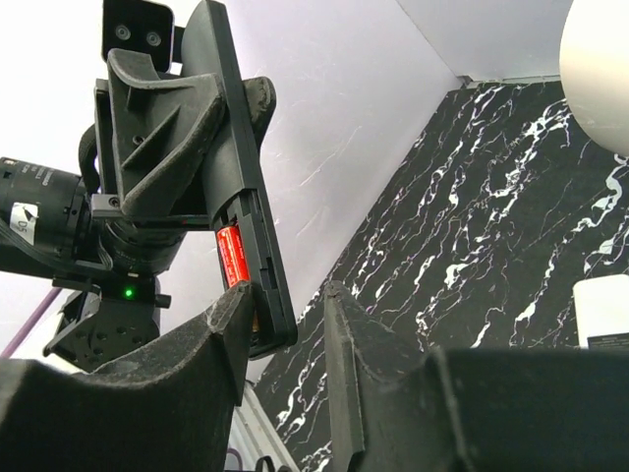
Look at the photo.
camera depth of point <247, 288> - 13.8 centimeters
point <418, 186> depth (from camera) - 76.4 centimeters
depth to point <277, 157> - 74.2 centimeters
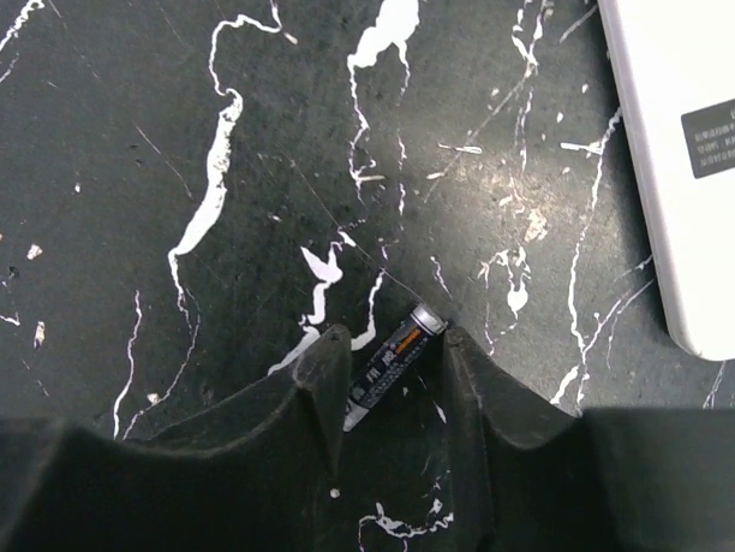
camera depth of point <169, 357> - 15.9 centimeters
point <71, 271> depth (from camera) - 15.7 centimeters
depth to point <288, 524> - 8.2 centimeters
